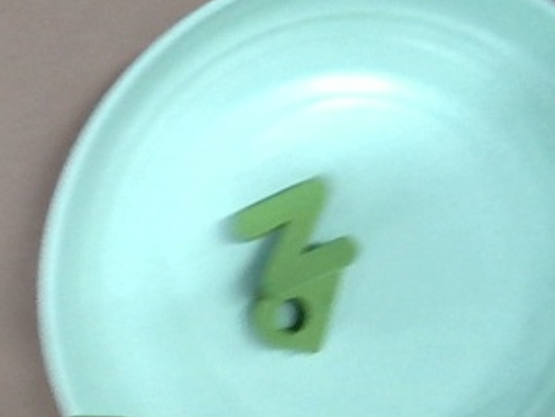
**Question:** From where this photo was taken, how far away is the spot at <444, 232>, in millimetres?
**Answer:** I'd say 260 millimetres.

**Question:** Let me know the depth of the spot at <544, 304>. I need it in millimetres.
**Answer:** Close to 268 millimetres.

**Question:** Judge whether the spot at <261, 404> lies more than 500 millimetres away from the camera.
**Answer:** No

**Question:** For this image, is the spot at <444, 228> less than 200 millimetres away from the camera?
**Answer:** No

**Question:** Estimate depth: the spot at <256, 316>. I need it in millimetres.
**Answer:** It's about 244 millimetres away.

